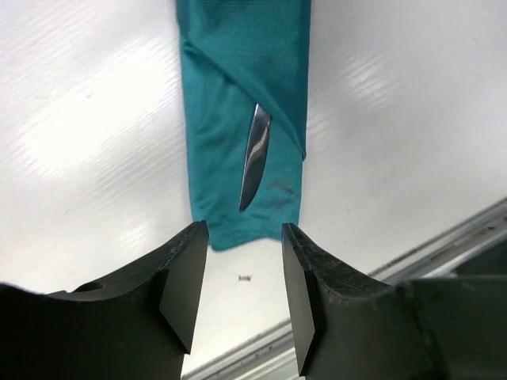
From the viewpoint of this photo, the teal case at (x=242, y=71) is 21 centimetres away.
For the fingertips to be even with the knife at (x=253, y=158), the arm must advance 9 centimetres.
